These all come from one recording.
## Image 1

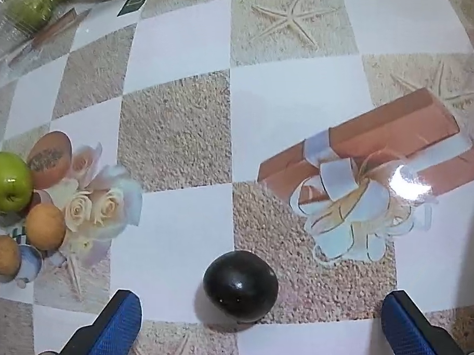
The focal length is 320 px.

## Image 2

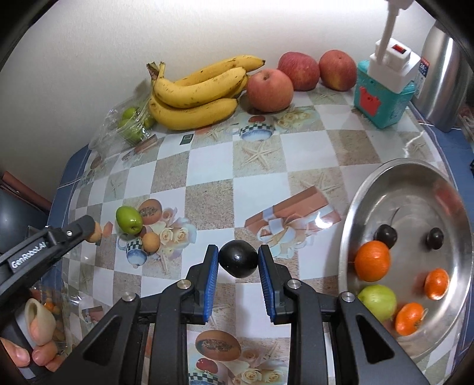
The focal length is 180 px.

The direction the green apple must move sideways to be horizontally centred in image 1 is right.
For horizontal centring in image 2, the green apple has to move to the left.
